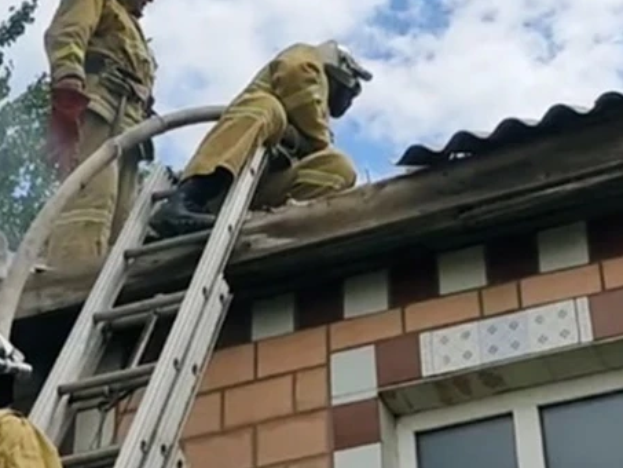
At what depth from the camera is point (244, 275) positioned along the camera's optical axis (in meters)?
5.72

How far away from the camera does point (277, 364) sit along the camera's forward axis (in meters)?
5.63

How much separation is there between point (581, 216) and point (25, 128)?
13.1 m

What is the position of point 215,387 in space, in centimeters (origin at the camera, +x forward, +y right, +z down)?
(567, -35, 55)

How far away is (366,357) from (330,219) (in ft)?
1.66

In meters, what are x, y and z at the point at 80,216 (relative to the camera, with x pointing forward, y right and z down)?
(6.69, -0.99, -0.07)

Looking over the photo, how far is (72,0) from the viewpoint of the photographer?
23.5 ft

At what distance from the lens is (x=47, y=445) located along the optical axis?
3.69 meters

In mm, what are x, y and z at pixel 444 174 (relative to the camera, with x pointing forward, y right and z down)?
(5546, 463, -208)

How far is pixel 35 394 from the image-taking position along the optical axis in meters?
5.94

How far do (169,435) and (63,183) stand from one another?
73.5 inches

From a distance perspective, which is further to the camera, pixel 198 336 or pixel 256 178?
pixel 256 178

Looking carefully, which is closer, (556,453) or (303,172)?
(556,453)

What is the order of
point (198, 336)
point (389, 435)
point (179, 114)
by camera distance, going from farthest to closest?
point (179, 114)
point (389, 435)
point (198, 336)

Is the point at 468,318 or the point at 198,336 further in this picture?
the point at 468,318

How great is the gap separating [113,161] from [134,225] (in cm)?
50

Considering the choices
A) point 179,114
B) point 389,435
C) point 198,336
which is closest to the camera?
point 198,336

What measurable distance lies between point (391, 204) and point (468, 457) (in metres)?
0.92

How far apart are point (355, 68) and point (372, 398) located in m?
1.99

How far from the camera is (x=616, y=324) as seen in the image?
521cm

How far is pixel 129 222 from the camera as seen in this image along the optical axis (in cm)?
563

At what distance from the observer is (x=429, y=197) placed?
5.52 metres

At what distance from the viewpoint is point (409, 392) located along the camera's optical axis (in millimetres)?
5396
